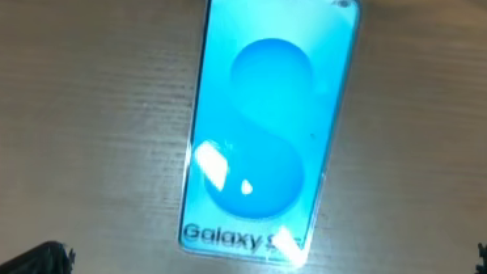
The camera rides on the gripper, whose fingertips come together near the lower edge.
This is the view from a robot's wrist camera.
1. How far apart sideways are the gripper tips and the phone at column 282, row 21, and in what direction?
0.5 centimeters right
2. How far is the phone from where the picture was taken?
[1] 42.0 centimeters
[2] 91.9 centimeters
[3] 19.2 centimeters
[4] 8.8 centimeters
3
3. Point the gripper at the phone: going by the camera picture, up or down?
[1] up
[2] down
1
